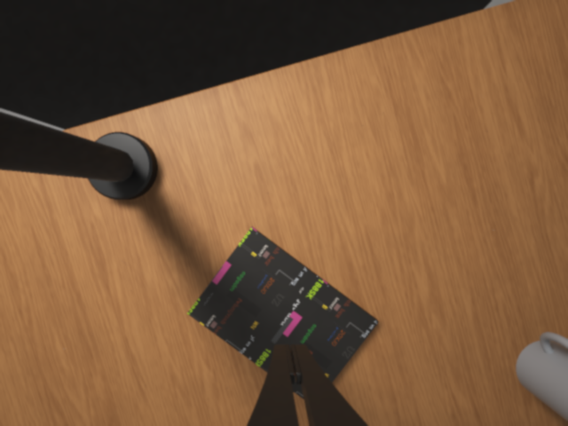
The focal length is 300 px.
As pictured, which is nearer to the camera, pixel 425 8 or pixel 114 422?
pixel 114 422

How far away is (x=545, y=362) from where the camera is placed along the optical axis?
1.269ft

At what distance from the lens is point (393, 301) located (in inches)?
16.58

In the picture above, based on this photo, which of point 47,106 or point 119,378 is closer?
point 119,378

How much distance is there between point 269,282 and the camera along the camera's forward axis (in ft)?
1.35

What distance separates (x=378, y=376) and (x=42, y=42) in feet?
2.42

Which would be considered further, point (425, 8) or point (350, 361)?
point (425, 8)

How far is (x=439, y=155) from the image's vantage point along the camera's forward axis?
414 millimetres

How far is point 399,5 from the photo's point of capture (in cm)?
68.3

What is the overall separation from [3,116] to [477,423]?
63.3 cm

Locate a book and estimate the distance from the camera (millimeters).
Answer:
(280,308), 412 millimeters

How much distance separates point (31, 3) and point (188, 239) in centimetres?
39.1

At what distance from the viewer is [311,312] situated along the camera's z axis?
41.2 cm

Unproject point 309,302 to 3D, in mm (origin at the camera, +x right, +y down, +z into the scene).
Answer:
(35, 122, 412)

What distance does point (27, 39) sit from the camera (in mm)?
479

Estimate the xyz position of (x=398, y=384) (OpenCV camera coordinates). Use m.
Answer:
(0.162, 0.242, 0.425)

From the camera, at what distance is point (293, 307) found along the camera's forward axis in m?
0.41

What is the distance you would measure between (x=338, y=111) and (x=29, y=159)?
0.34 metres
